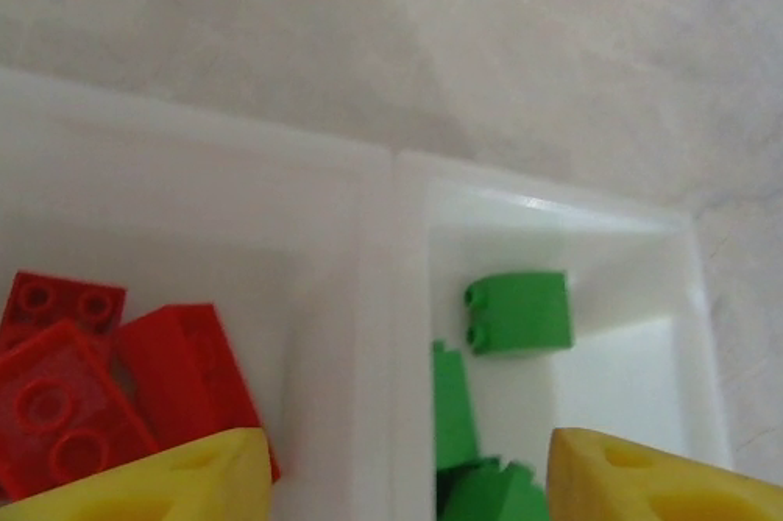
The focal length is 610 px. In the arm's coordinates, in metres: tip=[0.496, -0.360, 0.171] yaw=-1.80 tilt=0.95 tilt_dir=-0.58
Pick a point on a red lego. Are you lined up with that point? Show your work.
Red lego: at (42, 412)
Spot straight below the gripper: (233, 483)
Offset right in the image ≈ -0.058 m
Offset up in the image ≈ 0.015 m
Image right, in the arm's axes = (cos(yaw), sin(yaw)) = (cos(-1.80), sin(-1.80)) = (-0.227, -0.974)
Image up, in the arm's axes = (-sin(yaw), cos(yaw)) = (0.974, -0.227)
Move = offset right × image right + offset up × image up = -0.058 × (-0.227, -0.974) + 0.015 × (0.974, -0.227) = (0.028, 0.053) m
Goal = tip + move = (0.496, -0.360) + (0.028, 0.053) = (0.524, -0.307) m
Distance to move = √(0.028² + 0.053²) = 0.060 m
Lined up (within 0.02 m)? 0.060 ≥ 0.02, so no
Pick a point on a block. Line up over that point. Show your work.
Block: at (517, 311)
Spot straight below the gripper: (233, 483)
Offset right in the image ≈ 0.098 m
Offset up in the image ≈ 0.063 m
Image right, in the arm's axes = (cos(yaw), sin(yaw)) = (cos(-1.80), sin(-1.80)) = (-0.227, -0.974)
Image up, in the arm's axes = (-sin(yaw), cos(yaw)) = (0.974, -0.227)
Move = offset right × image right + offset up × image up = 0.098 × (-0.227, -0.974) + 0.063 × (0.974, -0.227) = (0.039, -0.110) m
Goal = tip + move = (0.496, -0.360) + (0.039, -0.110) = (0.535, -0.470) m
Distance to move = √(0.039² + (-0.110)²) = 0.117 m
Already lined up (within 0.02 m)? 0.117 ≥ 0.02, so no
